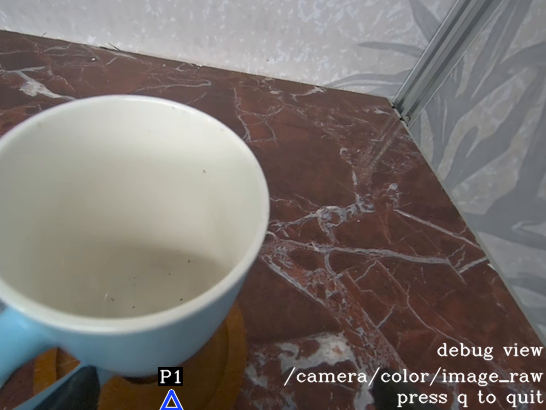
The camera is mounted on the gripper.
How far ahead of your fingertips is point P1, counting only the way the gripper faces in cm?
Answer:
around 2.6 cm
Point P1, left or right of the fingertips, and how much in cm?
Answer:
3.2 cm left
